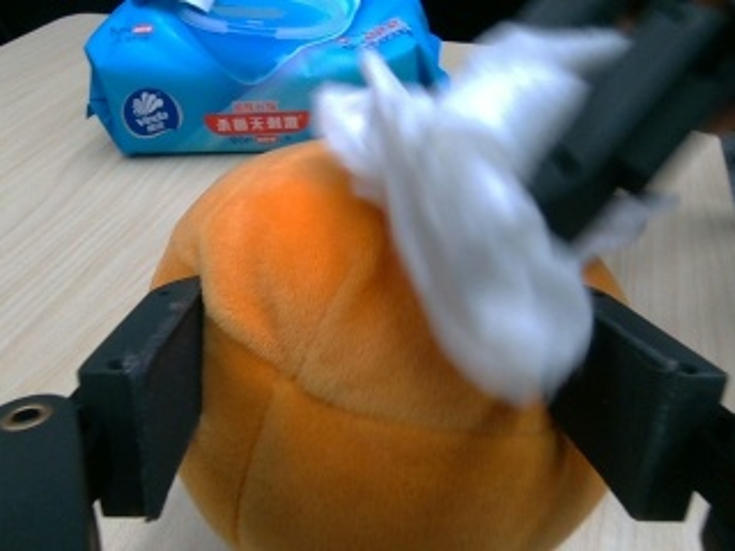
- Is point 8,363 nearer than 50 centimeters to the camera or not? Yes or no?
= Yes.
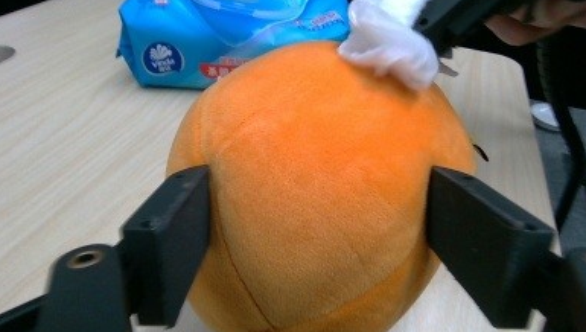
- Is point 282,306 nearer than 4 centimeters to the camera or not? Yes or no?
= No.
